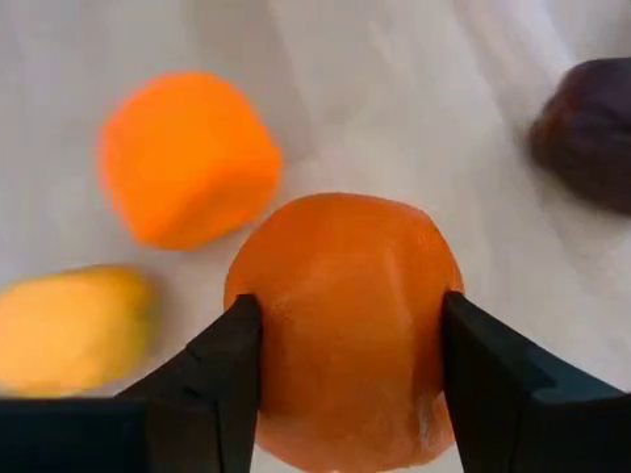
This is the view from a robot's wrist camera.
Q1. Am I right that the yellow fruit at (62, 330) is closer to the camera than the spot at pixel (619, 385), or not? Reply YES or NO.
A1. YES

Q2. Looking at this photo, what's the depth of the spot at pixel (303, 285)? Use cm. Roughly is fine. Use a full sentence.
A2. The camera sees the spot at pixel (303, 285) at a depth of 9 cm.

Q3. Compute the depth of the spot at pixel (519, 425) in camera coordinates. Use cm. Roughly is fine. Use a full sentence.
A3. From the viewpoint of this photo, the spot at pixel (519, 425) is 6 cm away.

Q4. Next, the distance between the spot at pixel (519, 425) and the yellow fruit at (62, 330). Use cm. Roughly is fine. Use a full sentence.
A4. Going straight from the spot at pixel (519, 425) to the yellow fruit at (62, 330) covers 16 cm.

